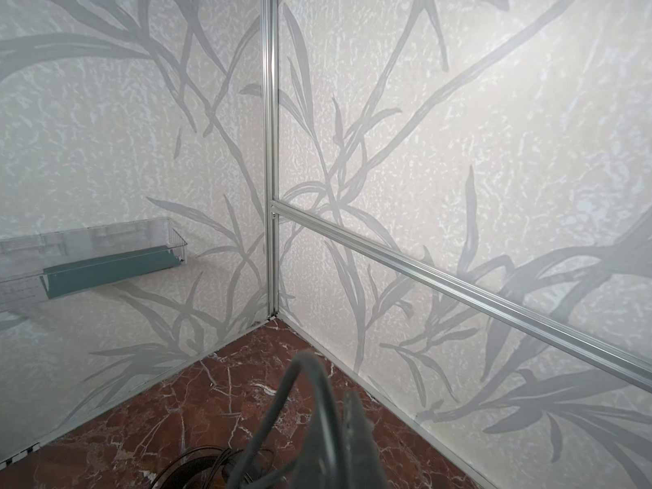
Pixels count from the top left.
range to pixel (268,223): 927 mm
range to pixel (445,196): 531 mm
range to pixel (580,437): 464 mm
range to pixel (593,123): 365 mm
range to pixel (449,465): 607 mm
range to pixel (339,266): 783 mm
